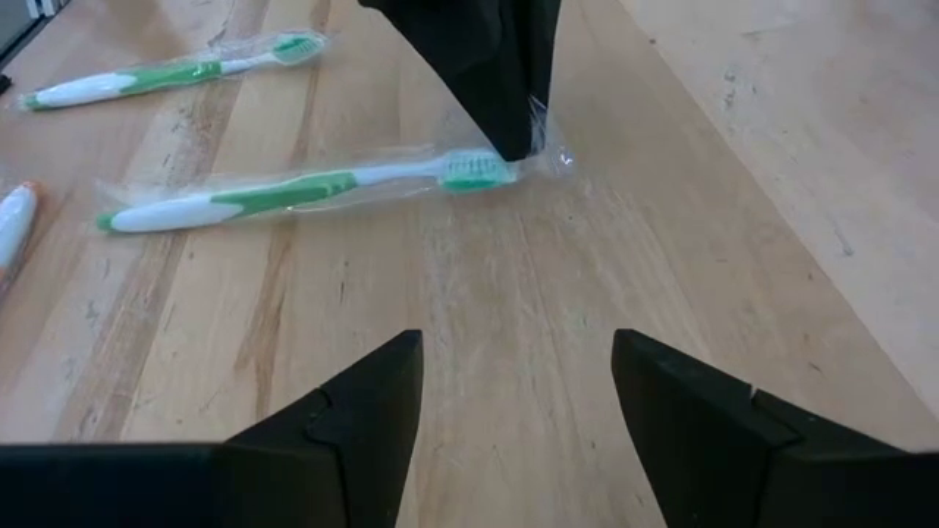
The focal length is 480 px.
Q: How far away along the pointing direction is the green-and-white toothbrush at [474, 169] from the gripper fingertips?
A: 10 centimeters along the approach axis.
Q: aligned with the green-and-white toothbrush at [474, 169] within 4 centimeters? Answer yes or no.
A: yes
